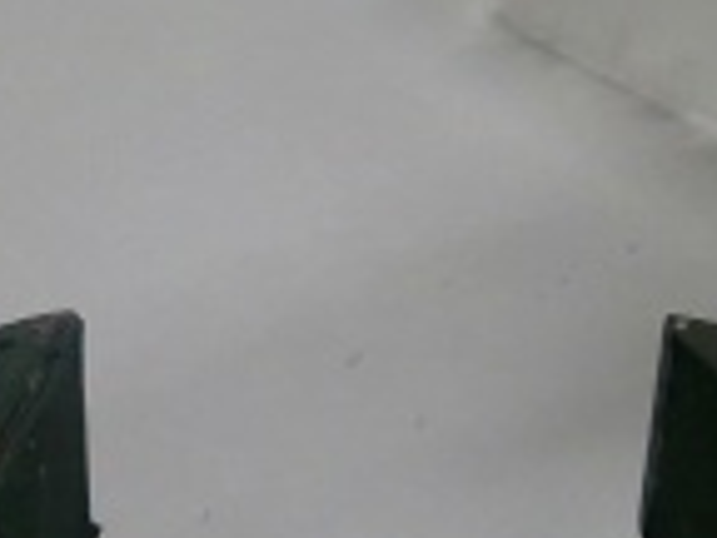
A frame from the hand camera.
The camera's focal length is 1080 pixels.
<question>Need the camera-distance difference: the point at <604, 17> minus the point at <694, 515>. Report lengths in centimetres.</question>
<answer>Seen from the camera, the point at <604, 17> lies further off than the point at <694, 515> by about 24.7 cm.</answer>
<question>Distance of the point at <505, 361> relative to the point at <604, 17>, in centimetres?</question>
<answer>The real-world distance between the point at <604, 17> and the point at <505, 361> is approximately 14.1 cm.</answer>
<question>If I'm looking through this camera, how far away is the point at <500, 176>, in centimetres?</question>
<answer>The point at <500, 176> is at a depth of 30.6 cm.</answer>
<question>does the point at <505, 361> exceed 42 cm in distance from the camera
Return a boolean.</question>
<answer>False</answer>
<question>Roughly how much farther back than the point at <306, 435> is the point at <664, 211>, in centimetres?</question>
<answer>Relative to the point at <306, 435>, the point at <664, 211> is further back by 7.8 cm.</answer>
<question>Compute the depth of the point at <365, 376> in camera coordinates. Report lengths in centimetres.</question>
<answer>The camera is separated from the point at <365, 376> by 24.0 cm.</answer>
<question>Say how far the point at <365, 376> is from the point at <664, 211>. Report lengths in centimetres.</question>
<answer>The direct distance between the point at <365, 376> and the point at <664, 211> works out to 10.9 cm.</answer>
